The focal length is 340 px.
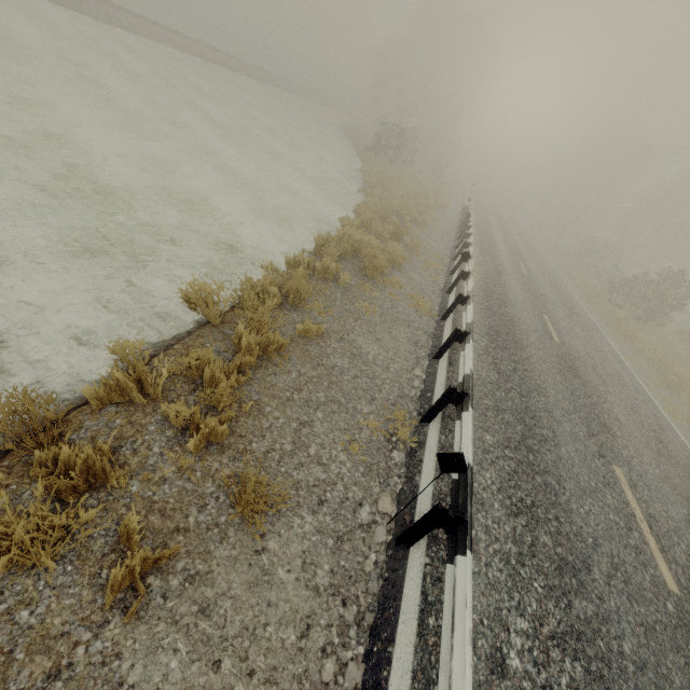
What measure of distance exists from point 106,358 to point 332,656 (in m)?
4.11

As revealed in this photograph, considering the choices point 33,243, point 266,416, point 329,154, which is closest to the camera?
point 266,416

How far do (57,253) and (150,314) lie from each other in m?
1.99

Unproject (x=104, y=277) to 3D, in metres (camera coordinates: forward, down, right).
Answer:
(5.68, -1.11, -3.97)

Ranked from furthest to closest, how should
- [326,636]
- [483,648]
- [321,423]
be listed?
[321,423] > [483,648] > [326,636]

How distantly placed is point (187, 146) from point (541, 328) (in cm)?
1405

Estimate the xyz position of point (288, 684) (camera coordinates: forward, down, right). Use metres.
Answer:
(2.54, 2.50, -0.42)

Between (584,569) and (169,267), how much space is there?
26.0 ft

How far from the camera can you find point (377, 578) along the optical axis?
3.33 metres

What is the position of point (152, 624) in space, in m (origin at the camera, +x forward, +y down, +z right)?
(2.48, 2.01, -1.38)

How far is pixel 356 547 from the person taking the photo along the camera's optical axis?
352 cm

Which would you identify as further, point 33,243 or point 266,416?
point 33,243

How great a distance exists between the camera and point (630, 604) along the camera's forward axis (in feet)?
13.4

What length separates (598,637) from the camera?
3604 mm

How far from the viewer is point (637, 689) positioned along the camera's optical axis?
11.0ft

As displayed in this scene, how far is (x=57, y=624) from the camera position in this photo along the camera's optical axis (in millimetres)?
2289

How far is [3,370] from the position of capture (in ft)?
12.7

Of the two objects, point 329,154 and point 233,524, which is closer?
point 233,524

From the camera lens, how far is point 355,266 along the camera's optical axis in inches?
362

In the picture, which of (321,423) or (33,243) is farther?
(33,243)
